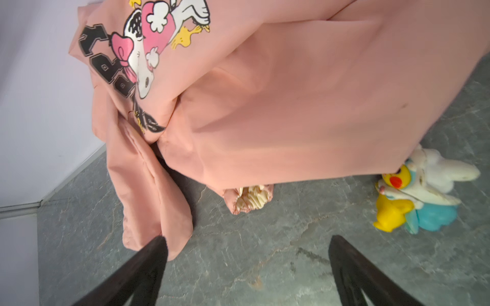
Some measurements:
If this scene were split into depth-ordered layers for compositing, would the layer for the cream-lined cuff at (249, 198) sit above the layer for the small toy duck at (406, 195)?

No.

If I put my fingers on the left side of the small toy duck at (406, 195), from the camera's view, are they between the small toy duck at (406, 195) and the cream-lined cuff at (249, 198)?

Yes.

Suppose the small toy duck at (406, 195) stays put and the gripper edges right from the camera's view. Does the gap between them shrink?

Yes.

